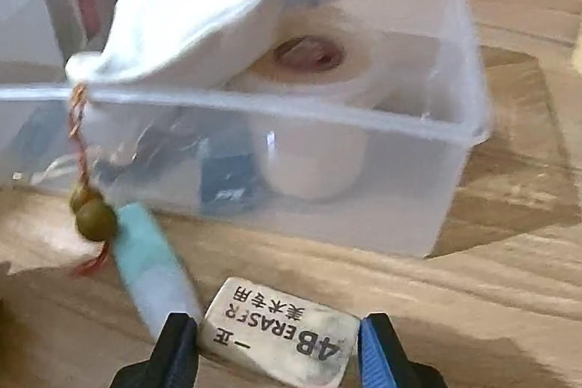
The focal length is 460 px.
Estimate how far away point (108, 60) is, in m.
0.15
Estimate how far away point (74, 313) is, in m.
0.18
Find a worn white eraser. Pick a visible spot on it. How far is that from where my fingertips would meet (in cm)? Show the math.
Where the fingertips would meet: at (278, 340), depth ≈ 12.9 cm
Worn white eraser: at (283, 335), depth ≈ 11.4 cm
Ahead = object depth - fingertip depth = 11.4 - 12.9 = -1.5 cm
Right of the fingertips ≈ 0.1 cm
Down from the fingertips ≈ -0.5 cm
Straight-line distance = √(ahead² + right² + down²) = √((-1.5)² + 0.1² + (-0.5)²) = 1.6 cm
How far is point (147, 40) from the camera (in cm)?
14.4
